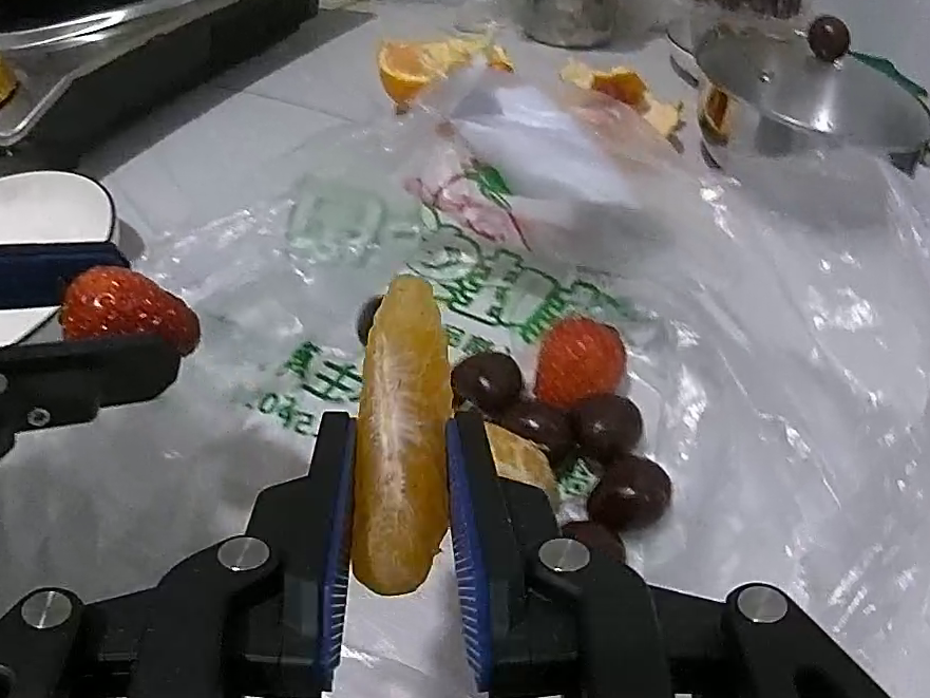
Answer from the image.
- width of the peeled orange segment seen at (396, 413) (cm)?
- 1.6 cm
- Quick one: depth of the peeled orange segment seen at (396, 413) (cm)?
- 11.2 cm
